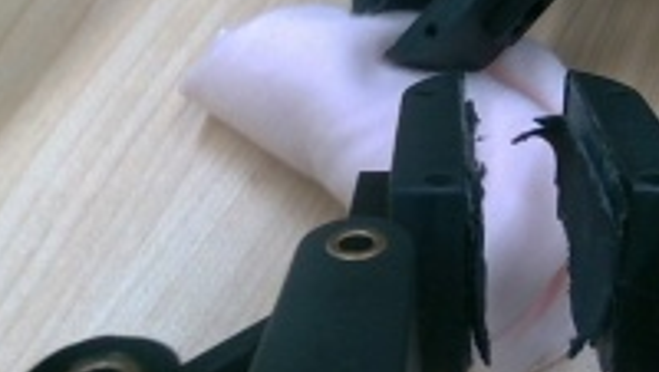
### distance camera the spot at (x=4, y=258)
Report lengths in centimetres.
The camera is 16.1 centimetres from the spot at (x=4, y=258).

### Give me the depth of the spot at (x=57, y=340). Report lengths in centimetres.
About 15.1 centimetres.

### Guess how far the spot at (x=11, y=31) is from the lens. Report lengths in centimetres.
The spot at (x=11, y=31) sits about 19.3 centimetres away.

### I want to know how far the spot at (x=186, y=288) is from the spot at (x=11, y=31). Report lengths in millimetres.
They're about 86 millimetres apart.

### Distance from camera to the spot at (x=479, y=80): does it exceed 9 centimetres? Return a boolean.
true

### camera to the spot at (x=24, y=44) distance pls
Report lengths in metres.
Around 0.190 metres.

